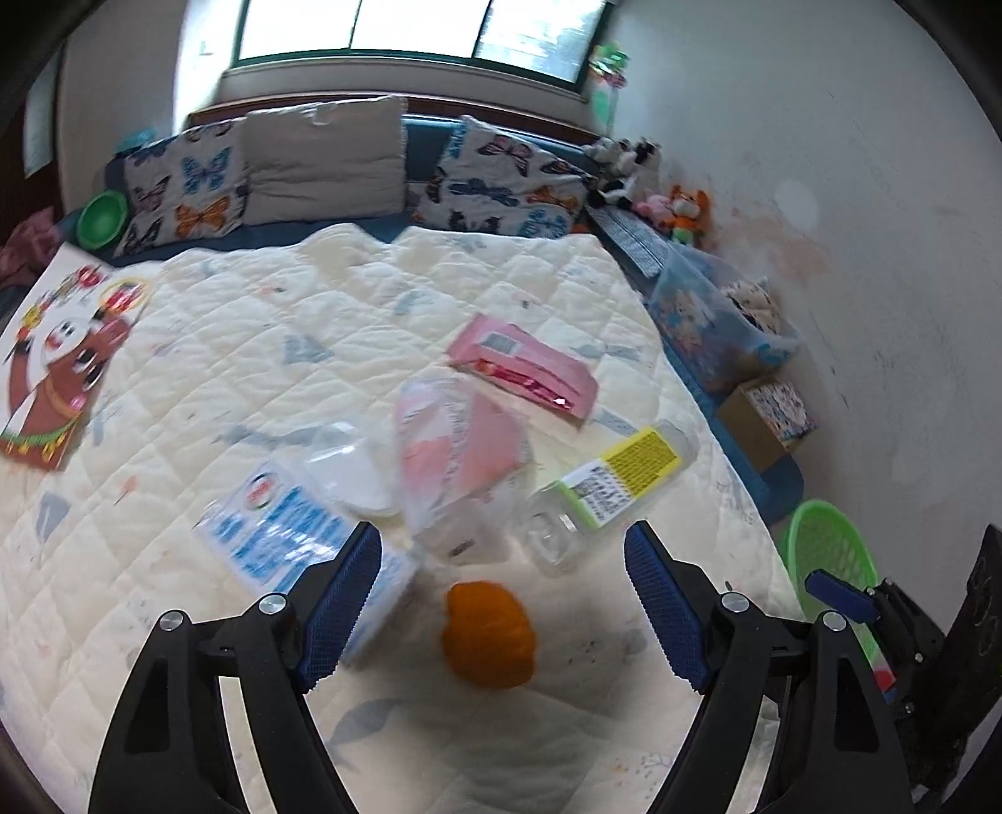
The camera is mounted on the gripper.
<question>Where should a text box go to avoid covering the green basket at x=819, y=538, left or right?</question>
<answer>left</answer>
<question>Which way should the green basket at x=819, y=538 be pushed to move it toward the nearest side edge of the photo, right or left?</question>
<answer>right</answer>
